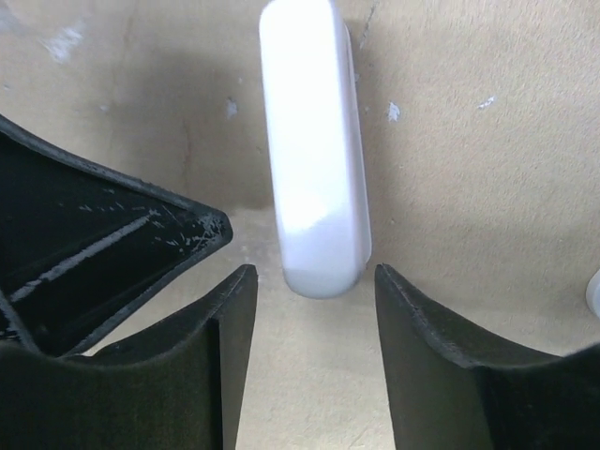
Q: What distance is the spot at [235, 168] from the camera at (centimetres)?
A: Close to 19.0 cm.
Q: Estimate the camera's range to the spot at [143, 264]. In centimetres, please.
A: Roughly 13.9 cm from the viewpoint.
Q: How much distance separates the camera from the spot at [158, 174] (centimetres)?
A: I'd estimate 19.9 cm.
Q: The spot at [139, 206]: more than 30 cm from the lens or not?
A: No.
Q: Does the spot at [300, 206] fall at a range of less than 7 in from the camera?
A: Yes.
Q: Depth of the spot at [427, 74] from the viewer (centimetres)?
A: The depth is 16.2 cm.
